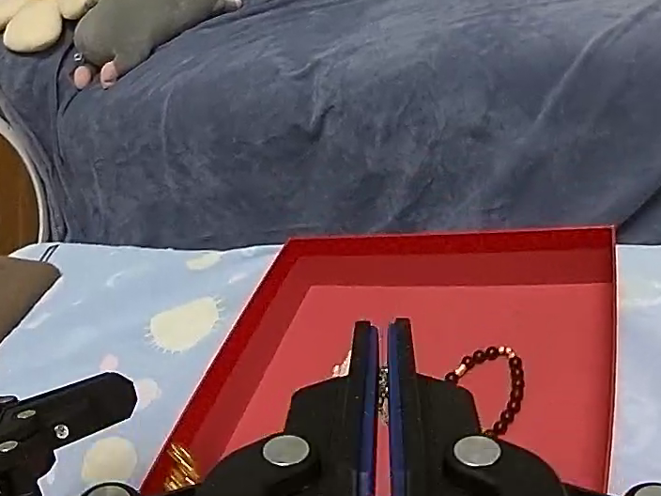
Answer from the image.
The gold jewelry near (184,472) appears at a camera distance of 30.2 centimeters.
